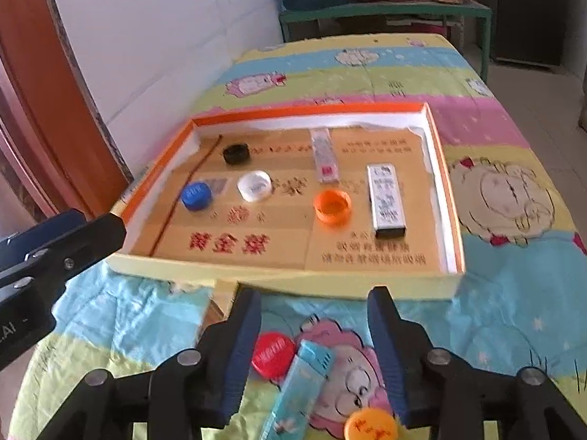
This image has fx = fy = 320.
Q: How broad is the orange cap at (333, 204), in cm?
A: The orange cap at (333, 204): about 3 cm.
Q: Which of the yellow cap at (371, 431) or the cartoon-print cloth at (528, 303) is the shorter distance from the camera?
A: the yellow cap
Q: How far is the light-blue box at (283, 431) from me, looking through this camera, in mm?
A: The camera is 150 mm from the light-blue box at (283, 431).
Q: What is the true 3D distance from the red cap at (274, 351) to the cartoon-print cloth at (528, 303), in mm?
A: It's about 179 mm.
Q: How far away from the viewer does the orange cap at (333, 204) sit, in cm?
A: 27 cm, roughly.
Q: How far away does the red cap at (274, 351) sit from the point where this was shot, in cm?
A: 19 cm, roughly.
